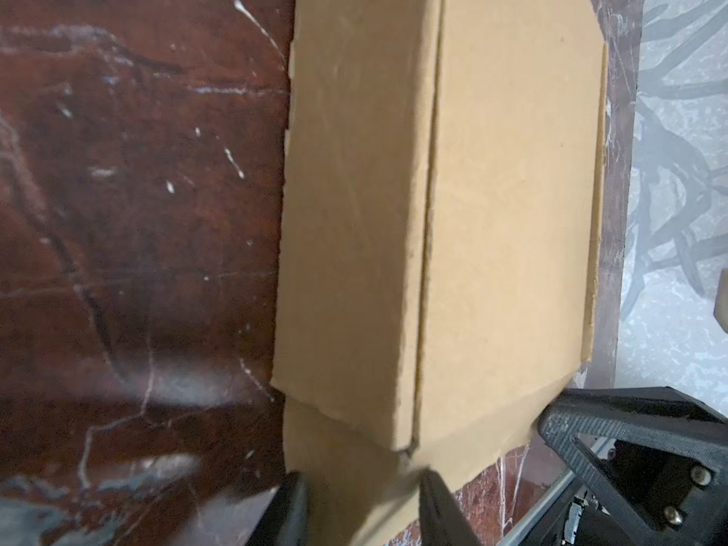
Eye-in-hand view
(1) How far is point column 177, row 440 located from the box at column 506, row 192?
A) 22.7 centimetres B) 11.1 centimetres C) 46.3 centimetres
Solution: B
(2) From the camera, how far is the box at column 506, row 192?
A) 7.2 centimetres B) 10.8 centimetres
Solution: B
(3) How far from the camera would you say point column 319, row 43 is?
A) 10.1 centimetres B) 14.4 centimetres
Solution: A
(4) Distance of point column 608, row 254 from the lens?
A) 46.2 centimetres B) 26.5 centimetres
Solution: A
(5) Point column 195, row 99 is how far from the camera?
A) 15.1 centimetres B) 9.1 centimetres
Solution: B
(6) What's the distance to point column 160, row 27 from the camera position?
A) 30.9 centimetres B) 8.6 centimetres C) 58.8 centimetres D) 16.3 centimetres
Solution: B
